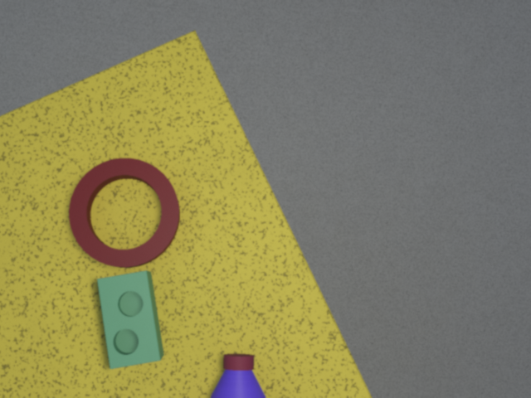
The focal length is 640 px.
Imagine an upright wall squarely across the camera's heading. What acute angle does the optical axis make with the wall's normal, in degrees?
81
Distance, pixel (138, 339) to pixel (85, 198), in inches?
6.0
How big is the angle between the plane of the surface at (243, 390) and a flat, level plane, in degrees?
30
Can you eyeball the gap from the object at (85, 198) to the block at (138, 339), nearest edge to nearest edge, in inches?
0.3
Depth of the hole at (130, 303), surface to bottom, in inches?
0.5
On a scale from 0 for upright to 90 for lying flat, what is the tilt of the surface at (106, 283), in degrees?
90
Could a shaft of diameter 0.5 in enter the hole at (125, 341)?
yep
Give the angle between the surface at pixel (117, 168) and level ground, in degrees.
0
